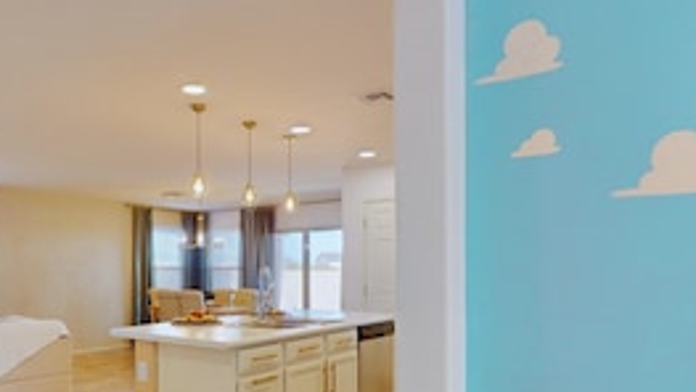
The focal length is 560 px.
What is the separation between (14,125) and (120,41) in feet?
6.28

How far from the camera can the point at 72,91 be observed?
10.9ft

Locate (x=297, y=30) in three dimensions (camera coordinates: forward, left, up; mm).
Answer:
(2768, 289, 748)

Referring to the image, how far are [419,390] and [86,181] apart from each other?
5.96m

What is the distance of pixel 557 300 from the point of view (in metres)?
1.64

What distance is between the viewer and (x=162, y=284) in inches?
353

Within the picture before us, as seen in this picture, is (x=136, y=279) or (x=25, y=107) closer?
(x=25, y=107)

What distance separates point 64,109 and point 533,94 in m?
3.12

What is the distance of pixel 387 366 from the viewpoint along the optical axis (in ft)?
14.5

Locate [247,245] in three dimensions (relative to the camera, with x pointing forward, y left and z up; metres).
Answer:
(8.98, 1.75, -0.84)

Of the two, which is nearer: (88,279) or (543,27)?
(543,27)

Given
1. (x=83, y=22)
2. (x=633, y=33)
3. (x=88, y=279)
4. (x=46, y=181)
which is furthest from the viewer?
(x=88, y=279)

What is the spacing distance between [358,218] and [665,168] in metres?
4.84

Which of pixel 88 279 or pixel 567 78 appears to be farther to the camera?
pixel 88 279

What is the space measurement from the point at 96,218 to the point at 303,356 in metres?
5.80

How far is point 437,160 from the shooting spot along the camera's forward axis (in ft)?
5.48

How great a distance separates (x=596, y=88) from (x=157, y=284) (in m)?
8.29

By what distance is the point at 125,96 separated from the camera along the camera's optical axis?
347 cm

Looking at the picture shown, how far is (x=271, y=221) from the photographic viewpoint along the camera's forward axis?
8.98 metres

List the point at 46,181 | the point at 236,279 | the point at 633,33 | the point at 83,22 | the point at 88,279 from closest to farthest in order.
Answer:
the point at 633,33
the point at 83,22
the point at 46,181
the point at 88,279
the point at 236,279

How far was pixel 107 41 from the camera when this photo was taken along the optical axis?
2.67 meters

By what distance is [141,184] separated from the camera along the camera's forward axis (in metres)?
6.67

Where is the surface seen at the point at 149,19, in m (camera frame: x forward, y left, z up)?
(2.50, 0.92, 0.77)
